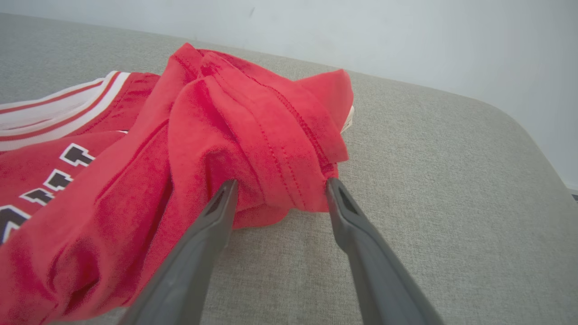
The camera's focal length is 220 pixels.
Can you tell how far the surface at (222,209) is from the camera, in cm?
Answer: 9.0
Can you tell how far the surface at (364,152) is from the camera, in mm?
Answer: 214
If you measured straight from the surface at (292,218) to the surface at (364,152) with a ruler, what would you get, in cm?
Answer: 10.3
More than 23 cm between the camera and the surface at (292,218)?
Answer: No
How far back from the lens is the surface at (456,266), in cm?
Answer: 16.5
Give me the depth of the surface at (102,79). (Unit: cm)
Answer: 20.1
